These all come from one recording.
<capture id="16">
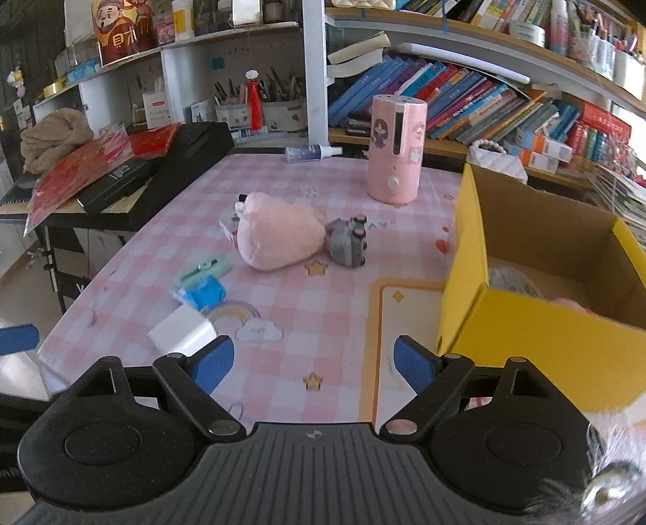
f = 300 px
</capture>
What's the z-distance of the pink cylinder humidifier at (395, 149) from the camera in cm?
39.7
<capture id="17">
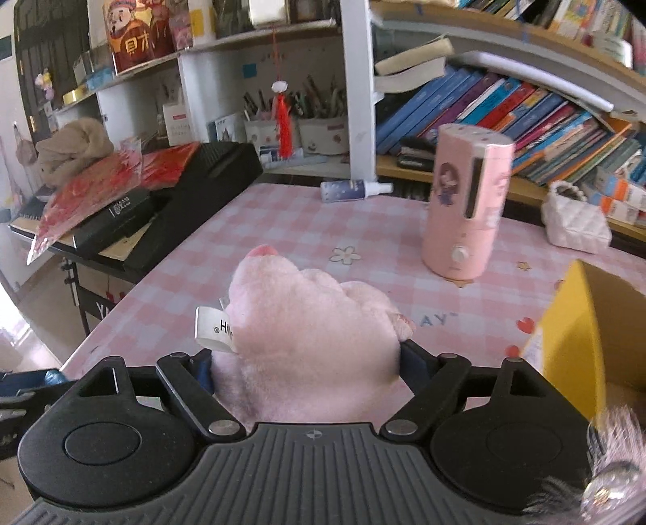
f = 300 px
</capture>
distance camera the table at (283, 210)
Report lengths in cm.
47.9
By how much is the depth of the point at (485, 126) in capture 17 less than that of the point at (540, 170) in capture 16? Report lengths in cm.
10.2
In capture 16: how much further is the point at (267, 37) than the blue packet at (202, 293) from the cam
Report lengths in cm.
41.5
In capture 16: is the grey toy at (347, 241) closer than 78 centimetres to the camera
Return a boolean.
true
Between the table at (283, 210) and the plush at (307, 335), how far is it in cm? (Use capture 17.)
40.2
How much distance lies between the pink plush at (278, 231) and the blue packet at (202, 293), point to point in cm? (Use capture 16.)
10.1
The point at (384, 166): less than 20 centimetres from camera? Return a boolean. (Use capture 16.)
false
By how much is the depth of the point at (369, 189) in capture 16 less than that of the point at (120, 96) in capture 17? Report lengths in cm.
25.2
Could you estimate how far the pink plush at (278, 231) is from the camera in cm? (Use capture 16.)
30.9
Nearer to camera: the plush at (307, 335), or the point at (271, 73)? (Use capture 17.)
plush at (307, 335)
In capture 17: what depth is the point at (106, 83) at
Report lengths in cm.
63.4
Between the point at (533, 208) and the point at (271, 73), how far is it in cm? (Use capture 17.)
72.4
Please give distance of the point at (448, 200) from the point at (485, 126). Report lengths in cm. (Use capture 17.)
29.1
